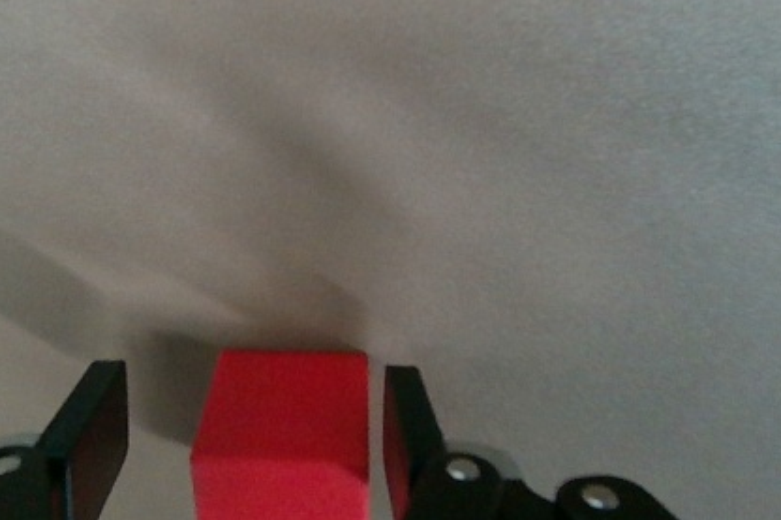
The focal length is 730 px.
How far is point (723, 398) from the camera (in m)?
0.155
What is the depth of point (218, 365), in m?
0.158
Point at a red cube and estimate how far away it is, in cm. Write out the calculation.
Pixel: (284, 464)
Edge pixels: (192, 470), (368, 470)
Size in pixels = 368 - 192 = 176 px
Actual size ~ 3.3 cm
Depth = focal length * actual size / size in pixels = 730 * 3.3 / 176 = 13.7 cm
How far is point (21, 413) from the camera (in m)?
0.176
